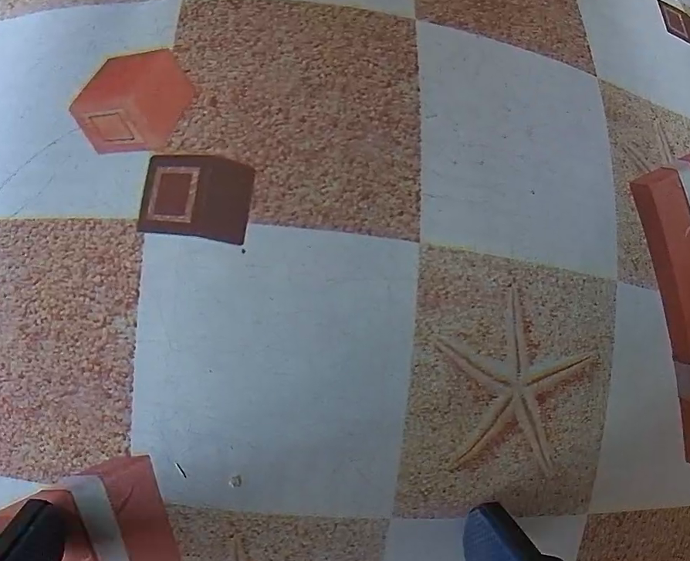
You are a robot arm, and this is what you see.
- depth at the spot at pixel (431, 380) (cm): 11
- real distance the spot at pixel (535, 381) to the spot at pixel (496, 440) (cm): 2
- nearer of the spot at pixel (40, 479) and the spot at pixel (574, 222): spot at pixel (40, 479)
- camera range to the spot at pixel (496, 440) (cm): 11
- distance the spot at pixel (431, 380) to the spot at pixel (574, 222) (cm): 6
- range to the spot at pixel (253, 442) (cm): 10
